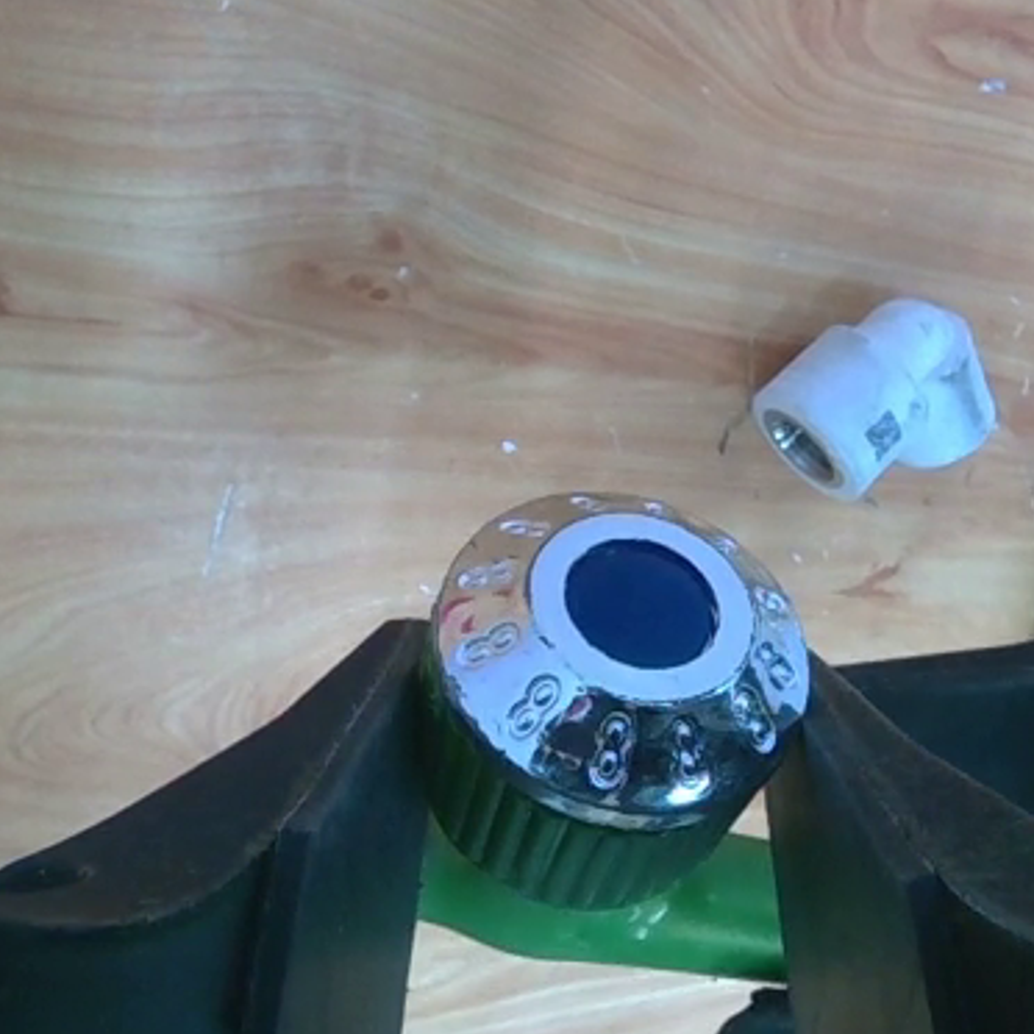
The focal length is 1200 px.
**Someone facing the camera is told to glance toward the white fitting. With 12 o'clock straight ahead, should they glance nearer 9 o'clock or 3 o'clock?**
9 o'clock

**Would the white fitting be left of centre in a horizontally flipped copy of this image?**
Yes

